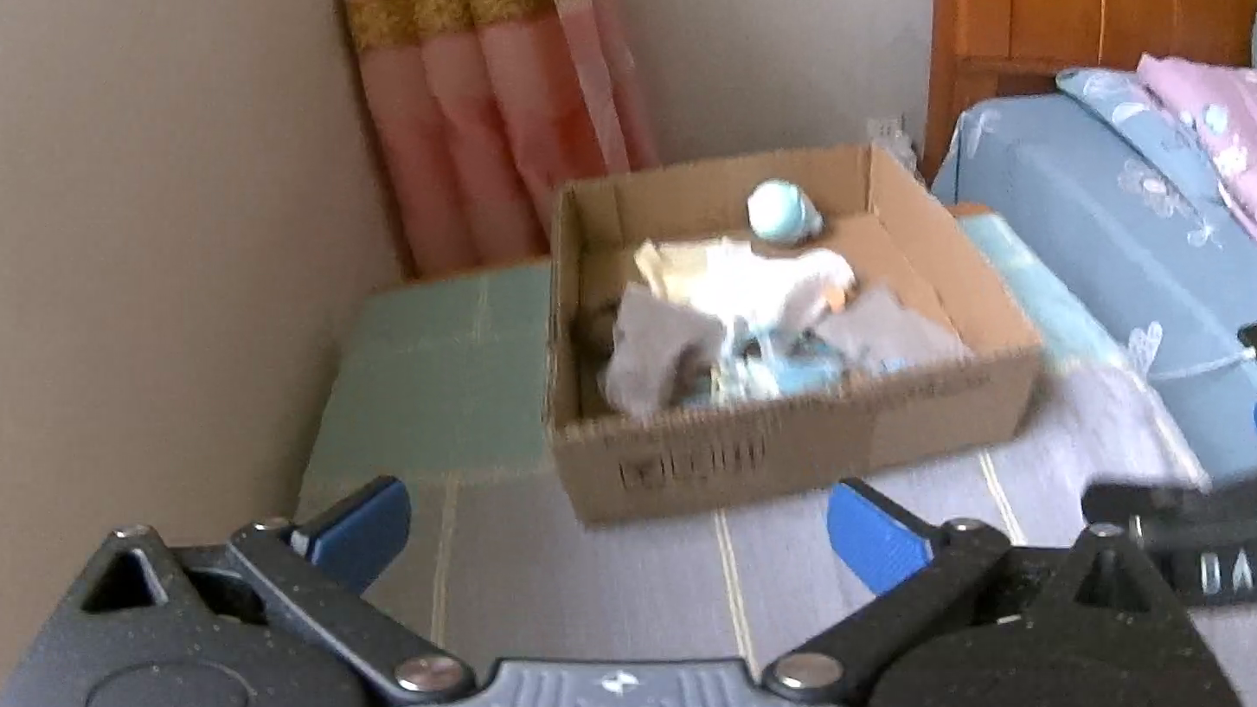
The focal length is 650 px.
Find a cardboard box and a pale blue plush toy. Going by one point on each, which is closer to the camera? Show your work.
Cardboard box: pixel (681, 461), depth ≈ 29.8 cm
Pale blue plush toy: pixel (782, 215), depth ≈ 45.3 cm
Comparison: 29.8 < 45.3
Answer: cardboard box
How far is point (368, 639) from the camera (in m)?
0.064
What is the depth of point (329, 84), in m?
0.583
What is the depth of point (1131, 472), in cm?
28.4
